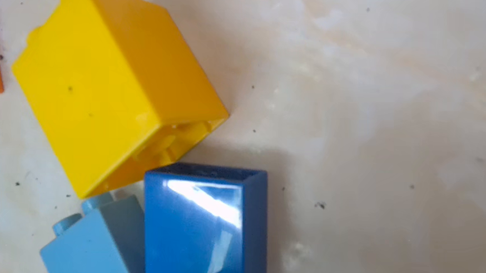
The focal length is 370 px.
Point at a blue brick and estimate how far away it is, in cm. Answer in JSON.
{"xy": [204, 202], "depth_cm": 9.7}
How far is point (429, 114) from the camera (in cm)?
9.2
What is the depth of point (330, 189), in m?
0.102
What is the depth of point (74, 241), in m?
0.117
